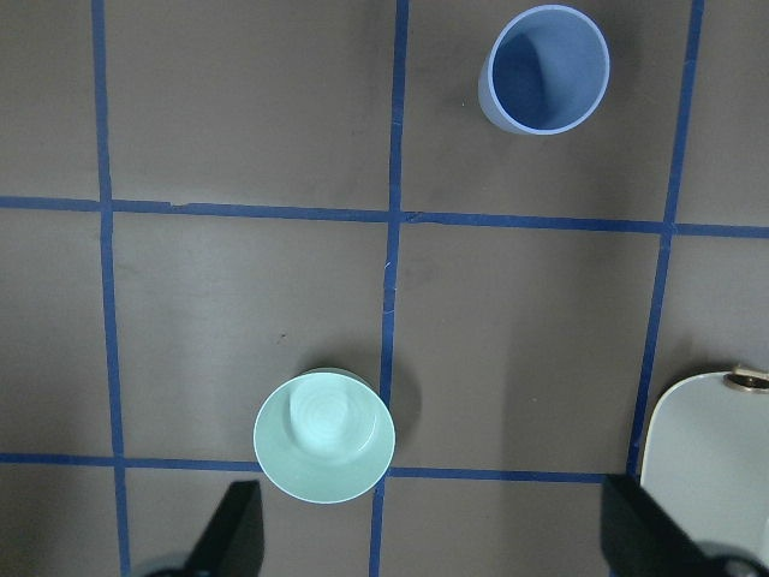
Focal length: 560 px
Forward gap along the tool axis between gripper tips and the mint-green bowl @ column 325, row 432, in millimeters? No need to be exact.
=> Something like 350 mm.
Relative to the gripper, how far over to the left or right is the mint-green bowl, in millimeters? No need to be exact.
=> Maybe 71 mm left.
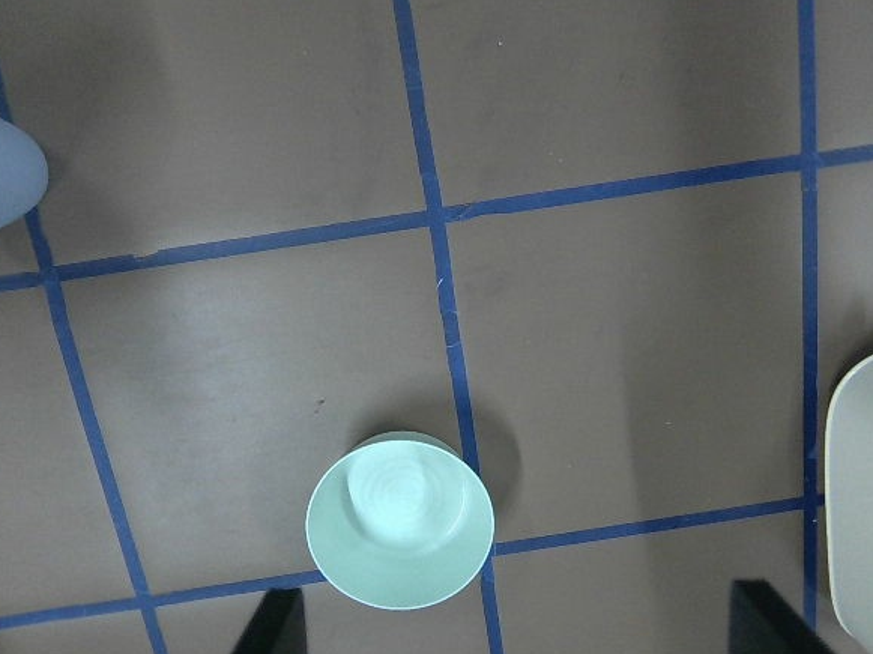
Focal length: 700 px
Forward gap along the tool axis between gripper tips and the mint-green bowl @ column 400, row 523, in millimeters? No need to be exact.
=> Something like 325 mm.
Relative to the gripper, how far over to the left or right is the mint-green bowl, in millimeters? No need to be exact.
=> Maybe 56 mm left.
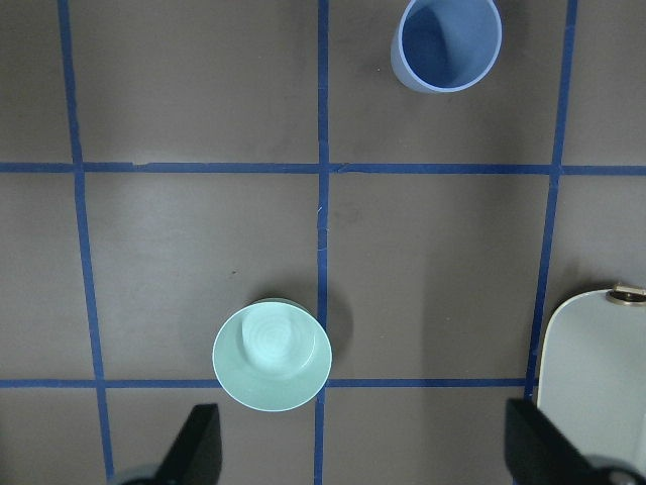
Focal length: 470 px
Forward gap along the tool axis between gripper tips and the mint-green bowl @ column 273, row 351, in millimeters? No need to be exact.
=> Something like 350 mm.
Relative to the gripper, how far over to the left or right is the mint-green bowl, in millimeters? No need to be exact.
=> Maybe 71 mm left.
